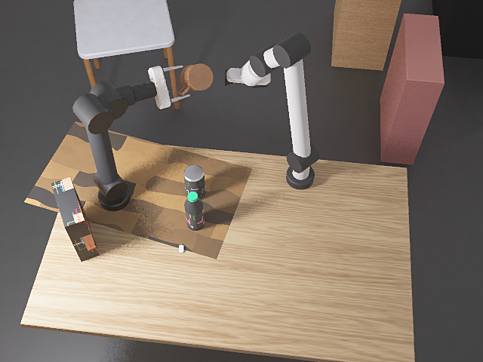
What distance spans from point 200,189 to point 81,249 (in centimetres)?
41.7

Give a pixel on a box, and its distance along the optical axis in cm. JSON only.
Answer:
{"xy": [75, 219], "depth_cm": 174.4}

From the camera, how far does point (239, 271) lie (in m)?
1.892

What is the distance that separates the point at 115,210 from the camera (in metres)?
2.005

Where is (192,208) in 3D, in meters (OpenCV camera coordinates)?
(-0.152, 0.085, 1.871)

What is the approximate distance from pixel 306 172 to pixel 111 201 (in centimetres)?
64.7

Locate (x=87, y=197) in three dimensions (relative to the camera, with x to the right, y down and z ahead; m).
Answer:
(-0.516, 0.055, 2.047)

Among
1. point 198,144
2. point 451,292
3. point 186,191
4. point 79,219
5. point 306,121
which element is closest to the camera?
point 79,219

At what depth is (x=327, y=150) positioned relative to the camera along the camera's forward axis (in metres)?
2.998

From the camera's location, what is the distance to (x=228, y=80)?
1.950 m

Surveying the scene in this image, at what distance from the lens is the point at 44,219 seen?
2.776 meters

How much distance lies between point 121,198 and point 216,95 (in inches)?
52.45

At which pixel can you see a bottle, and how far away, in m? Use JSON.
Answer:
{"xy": [194, 212], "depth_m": 1.878}

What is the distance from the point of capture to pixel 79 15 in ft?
9.432

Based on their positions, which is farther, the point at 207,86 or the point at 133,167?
the point at 133,167

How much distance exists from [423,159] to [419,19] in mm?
677

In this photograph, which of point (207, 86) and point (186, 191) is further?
point (186, 191)

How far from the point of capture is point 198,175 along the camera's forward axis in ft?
6.390

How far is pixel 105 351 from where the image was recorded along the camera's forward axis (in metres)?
2.430
